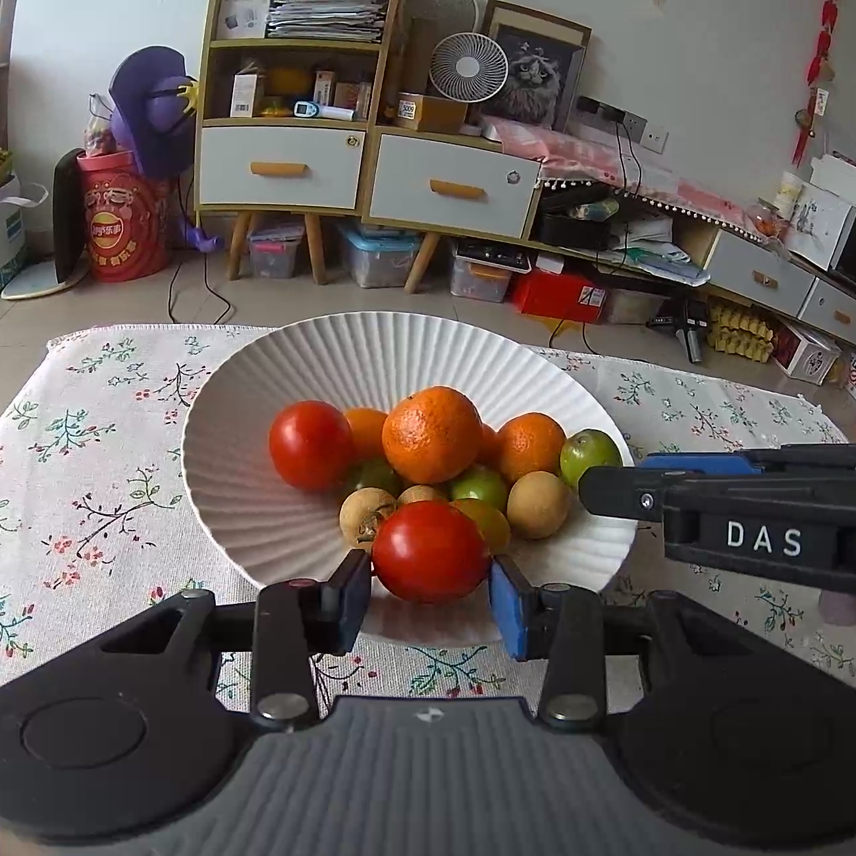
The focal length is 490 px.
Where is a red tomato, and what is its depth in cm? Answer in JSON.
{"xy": [427, 554], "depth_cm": 13.7}
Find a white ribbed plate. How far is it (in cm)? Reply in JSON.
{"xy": [277, 530], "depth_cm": 17.8}
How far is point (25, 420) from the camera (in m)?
0.224
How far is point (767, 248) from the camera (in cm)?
106.4
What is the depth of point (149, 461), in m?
0.224
